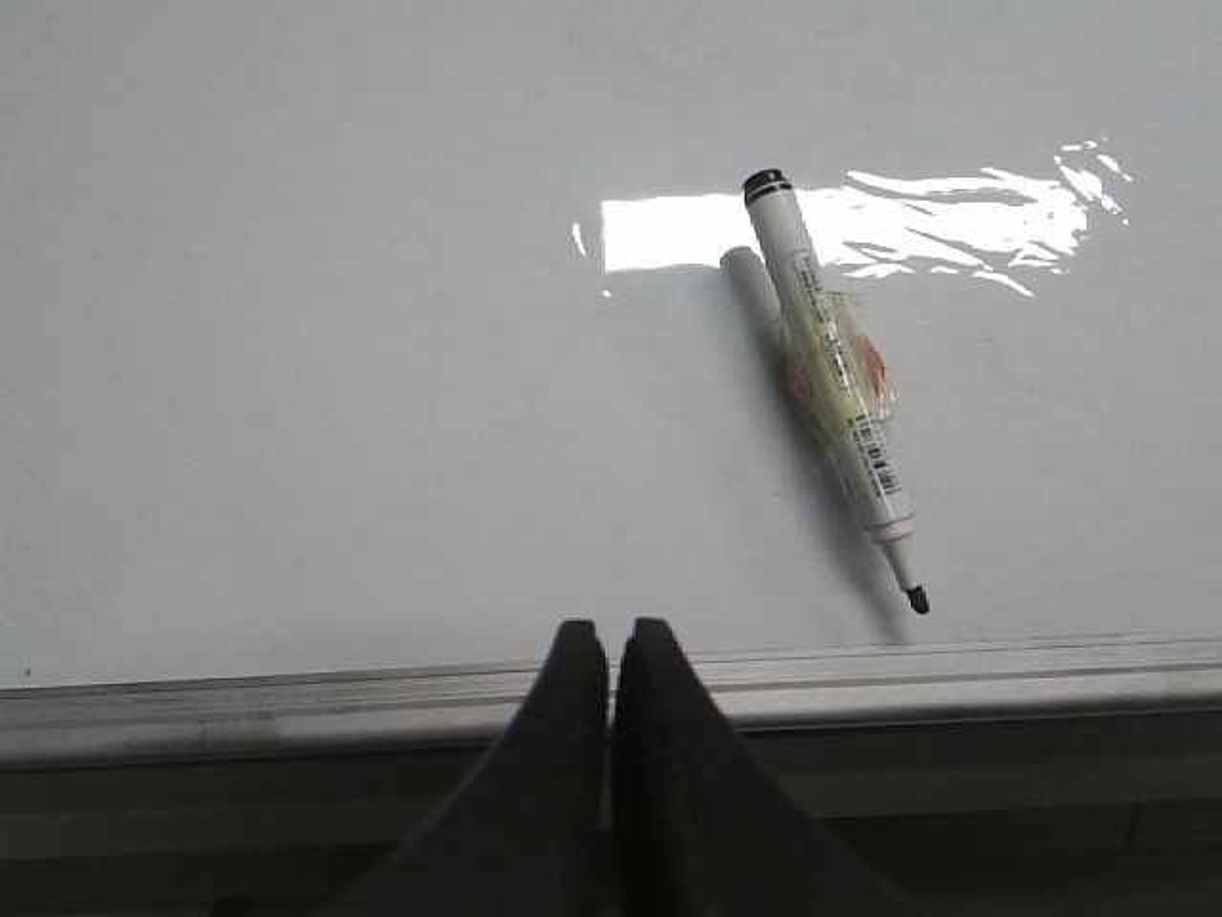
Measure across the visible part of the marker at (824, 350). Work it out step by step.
Physical span ≈ 13.6 cm
Edges: (762, 171), (917, 612)
Apparent span = √((917 - 762)² + (612 - 171)²) = 467 px
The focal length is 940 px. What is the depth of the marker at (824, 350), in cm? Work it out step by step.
Distance = focal length × physical span / apparent span = 940 × 13.6 / 467 = 27.4 cm
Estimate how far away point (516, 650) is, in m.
0.271
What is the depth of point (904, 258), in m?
0.313
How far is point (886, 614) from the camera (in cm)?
28.0
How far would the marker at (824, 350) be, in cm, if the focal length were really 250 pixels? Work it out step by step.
Distance = focal length × physical span / apparent span = 250 × 13.6 / 467 = 7.3 cm
